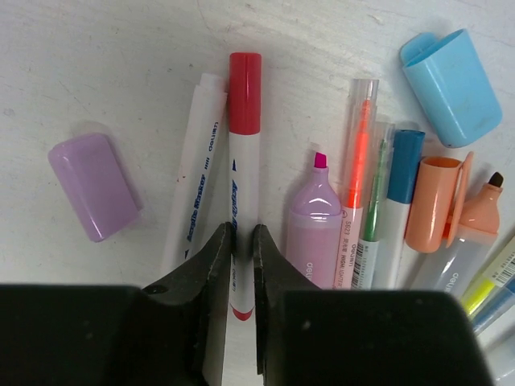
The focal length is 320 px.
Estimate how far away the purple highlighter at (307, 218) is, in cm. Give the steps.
Real size ≈ 2.3 cm
Opposite edges: (288, 216), (340, 222)
Size in the image = √((340 - 288)² + (222 - 216)²) = 52 px
Distance from the camera = focal length × real size / size in the image = 320 × 2.3 / 52 = 14.2 cm
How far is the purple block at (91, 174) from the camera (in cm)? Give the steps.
Real size ≈ 4.0 cm
Opposite edges: (73, 138), (119, 230)
Size in the image = √((119 - 73)² + (230 - 138)²) = 103 px
Distance from the camera = focal length × real size / size in the image = 320 × 4.0 / 103 = 12.4 cm
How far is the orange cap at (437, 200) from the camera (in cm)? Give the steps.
Real size ≈ 4.1 cm
Opposite edges: (427, 252), (447, 157)
Size in the image = √((447 - 427)² + (252 - 157)²) = 97 px
Distance from the camera = focal length × real size / size in the image = 320 × 4.1 / 97 = 13.5 cm
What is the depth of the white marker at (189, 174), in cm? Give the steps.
Real size ≈ 1.3 cm
Opposite edges: (178, 173), (208, 178)
Size in the image = √((208 - 178)² + (178 - 173)²) = 30 px
Distance from the camera = focal length × real size / size in the image = 320 × 1.3 / 30 = 13.9 cm
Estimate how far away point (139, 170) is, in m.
0.14
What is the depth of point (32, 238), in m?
0.15
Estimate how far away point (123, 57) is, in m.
0.12
